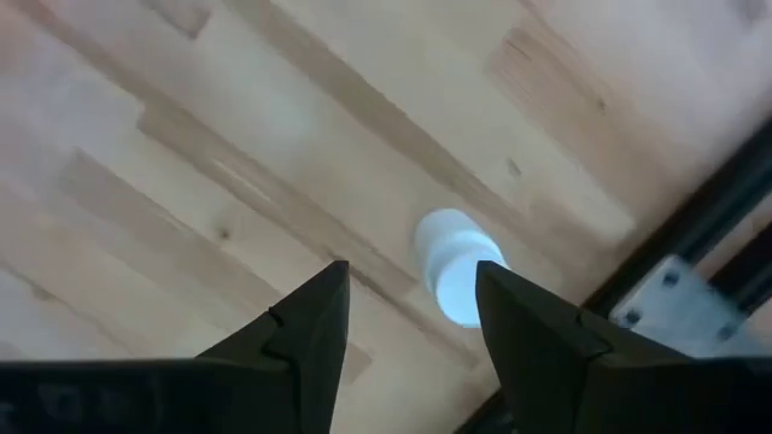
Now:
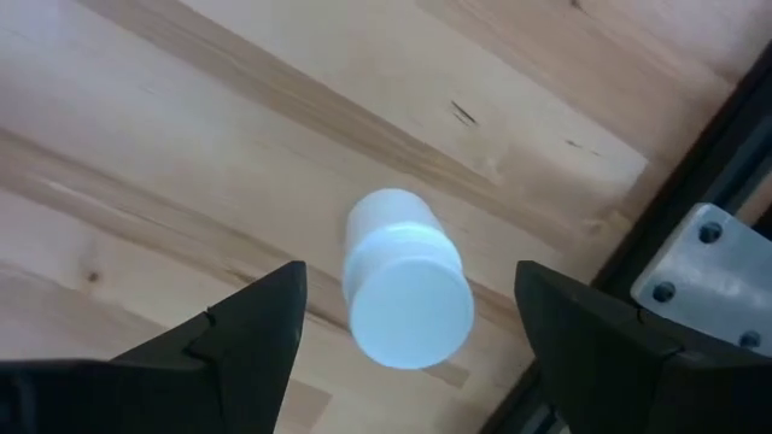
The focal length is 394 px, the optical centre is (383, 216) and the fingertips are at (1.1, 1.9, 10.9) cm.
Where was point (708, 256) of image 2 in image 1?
[668, 296]
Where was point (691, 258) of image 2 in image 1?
[656, 296]
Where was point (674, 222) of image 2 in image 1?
[648, 267]
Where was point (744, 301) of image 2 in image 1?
[689, 335]
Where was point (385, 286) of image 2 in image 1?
[454, 279]
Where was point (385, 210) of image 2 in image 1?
[452, 225]
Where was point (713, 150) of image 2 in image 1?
[683, 221]
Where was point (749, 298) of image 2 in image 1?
[693, 334]
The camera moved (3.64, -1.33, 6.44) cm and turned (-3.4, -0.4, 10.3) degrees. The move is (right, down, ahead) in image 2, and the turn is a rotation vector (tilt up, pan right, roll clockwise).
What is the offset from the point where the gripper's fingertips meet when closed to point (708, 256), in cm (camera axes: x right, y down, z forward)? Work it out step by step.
Match in image 1: (668, 296)
Lens distortion: small
Corrected for the turn = (668, 296) rotated by (3.4, 0.4, -10.3) degrees = (678, 220)
Parallax in y = 220 - 256 = -36 px
Pixels from centre = 220 - 216 = 4 px
Depth = (focal length × move down - pixels from centre × move ahead) / parallax = (394 × (-1.33) - 4 × 6.44) / (-36) = (-524.02 - 25.76) / (-36) = -549.78 / (-36) = 15.3 cm
Right of the camera ≈ 12.8 cm
Down from the camera ≈ 1.6 cm
Offset = (right, down, depth) - fingertips = (12.8, 1.6, 15.3) - (1.1, 1.9, 10.9) = (11.7, -0.3, 4.4) cm
Between the fingers? no
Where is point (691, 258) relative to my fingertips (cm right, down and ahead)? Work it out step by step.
Match in image 1: (656, 296)
Lens distortion: small
Corrected for the turn = (656, 296) rotated by (3.4, 0.4, -10.3) degrees = (666, 222)
Parallax in y = 222 - 258 = -36 px
Pixels from centre = 222 - 216 = 6 px
Depth = (focal length × move down - pixels from centre × move ahead) / parallax = (394 × (-1.33) - 6 × 6.44) / (-36) = (-524.02 - 38.64) / (-36) = -562.66 / (-36) = 15.6 cm
Right of the camera ≈ 12.4 cm
Down from the camera ≈ 1.7 cm
Offset = (right, down, depth) - fingertips = (12.4, 1.7, 15.6) - (1.1, 1.9, 10.9) = (11.3, -0.2, 4.7) cm
Between the fingers? no
